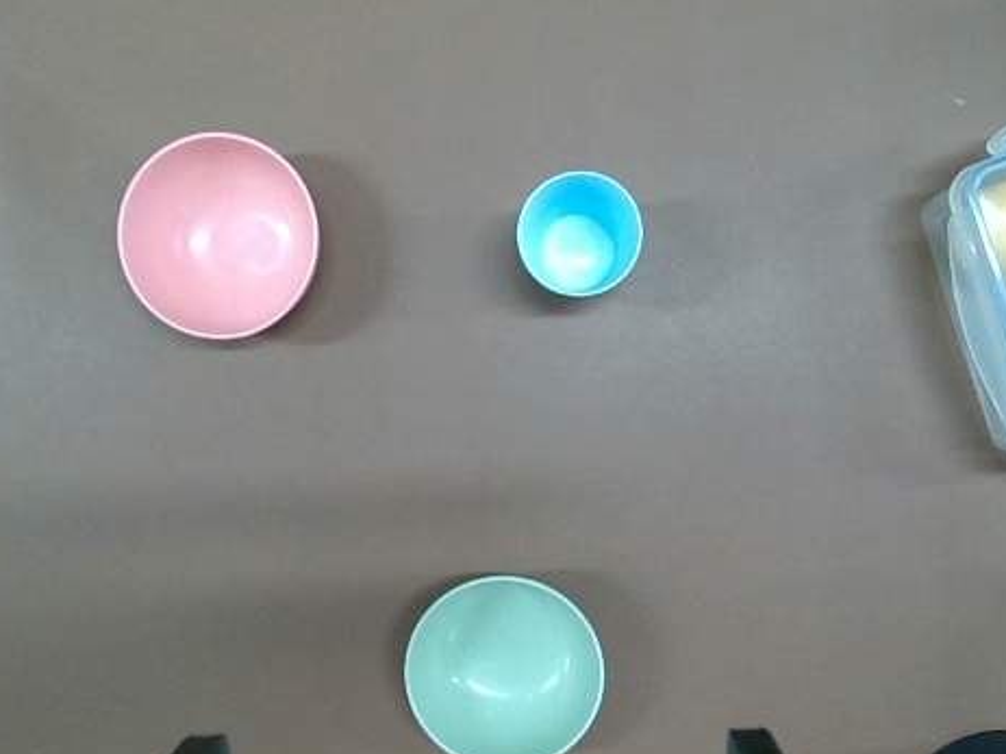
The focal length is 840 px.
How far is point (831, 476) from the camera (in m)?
0.600
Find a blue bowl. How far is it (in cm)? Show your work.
Location: (579, 224)
Opposite edges: (518, 234), (642, 234)
Apparent size = 642 - 518 = 124 px
Real size ≈ 8.2 cm
Depth = focal length × real size / apparent size = 840 × 8.2 / 124 = 55.5 cm
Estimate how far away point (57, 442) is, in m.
0.621
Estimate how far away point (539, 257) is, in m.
0.579
